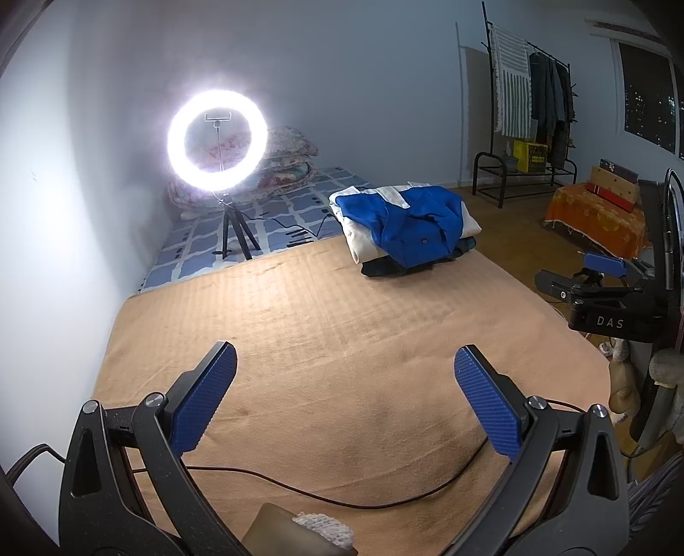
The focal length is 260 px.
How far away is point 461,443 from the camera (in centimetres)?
25.9

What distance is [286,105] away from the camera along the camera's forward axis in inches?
53.88

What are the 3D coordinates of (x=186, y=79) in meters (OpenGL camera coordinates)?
(-0.921, 1.118, -1.030)

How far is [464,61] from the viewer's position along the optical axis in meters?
1.53

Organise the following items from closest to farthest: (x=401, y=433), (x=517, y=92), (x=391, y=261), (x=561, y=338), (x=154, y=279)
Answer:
(x=401, y=433) < (x=561, y=338) < (x=391, y=261) < (x=154, y=279) < (x=517, y=92)

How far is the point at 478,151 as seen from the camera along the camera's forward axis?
203.2 centimetres

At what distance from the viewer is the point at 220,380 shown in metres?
0.10

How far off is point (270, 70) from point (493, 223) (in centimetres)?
168.9

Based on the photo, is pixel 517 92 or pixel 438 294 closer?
pixel 438 294

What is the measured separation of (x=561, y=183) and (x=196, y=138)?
3655mm

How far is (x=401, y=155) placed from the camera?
6.021 feet

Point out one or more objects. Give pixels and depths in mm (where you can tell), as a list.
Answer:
- ring light (217, 141)
- thin cable (345, 504)
- tan blanket (325, 325): 465 mm

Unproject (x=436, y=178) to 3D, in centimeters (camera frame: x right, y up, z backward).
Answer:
(78.7, 78.1, -205.0)

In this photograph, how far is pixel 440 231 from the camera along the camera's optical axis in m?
0.53

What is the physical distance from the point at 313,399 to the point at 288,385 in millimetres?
44

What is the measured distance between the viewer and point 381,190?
2.199 feet

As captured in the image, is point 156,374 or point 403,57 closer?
point 156,374

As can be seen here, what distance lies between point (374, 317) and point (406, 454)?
254mm
